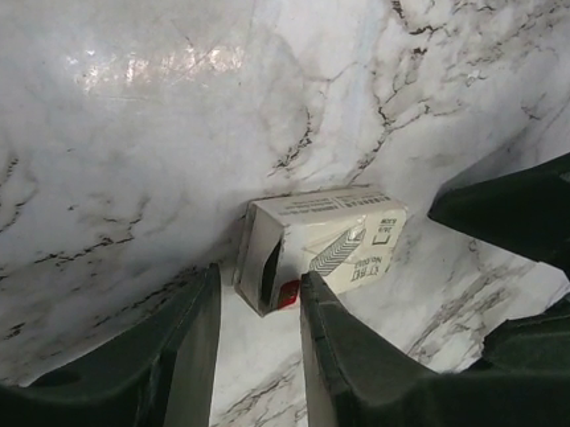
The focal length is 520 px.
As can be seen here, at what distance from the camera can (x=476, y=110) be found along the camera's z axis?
0.205 meters

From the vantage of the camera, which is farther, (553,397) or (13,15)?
(13,15)

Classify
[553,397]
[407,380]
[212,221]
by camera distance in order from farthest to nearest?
[212,221] > [407,380] > [553,397]

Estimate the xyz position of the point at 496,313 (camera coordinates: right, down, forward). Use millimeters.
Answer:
(141, 67, 345)

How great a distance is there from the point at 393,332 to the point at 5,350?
18.0 cm

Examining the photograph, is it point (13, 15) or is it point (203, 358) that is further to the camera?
point (203, 358)

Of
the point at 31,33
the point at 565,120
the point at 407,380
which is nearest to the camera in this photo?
the point at 407,380

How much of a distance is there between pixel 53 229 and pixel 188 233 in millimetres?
36

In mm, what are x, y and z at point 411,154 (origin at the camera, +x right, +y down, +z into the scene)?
(46, -22, 190)

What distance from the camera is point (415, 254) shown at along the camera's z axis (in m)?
0.230

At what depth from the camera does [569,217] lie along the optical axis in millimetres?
217

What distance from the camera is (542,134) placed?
25.6cm

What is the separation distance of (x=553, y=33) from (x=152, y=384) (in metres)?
0.217

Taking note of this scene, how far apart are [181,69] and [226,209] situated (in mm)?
43

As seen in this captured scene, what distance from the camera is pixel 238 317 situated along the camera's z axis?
170 mm

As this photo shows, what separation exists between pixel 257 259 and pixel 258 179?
23mm

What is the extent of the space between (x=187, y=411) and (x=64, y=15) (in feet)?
0.255

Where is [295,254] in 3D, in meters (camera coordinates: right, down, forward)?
(0.003, 0.011, 0.145)

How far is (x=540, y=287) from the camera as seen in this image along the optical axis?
383 millimetres

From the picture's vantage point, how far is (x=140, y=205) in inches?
4.93

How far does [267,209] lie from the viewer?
0.473ft

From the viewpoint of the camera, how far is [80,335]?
0.433 ft

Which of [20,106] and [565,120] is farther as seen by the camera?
[565,120]
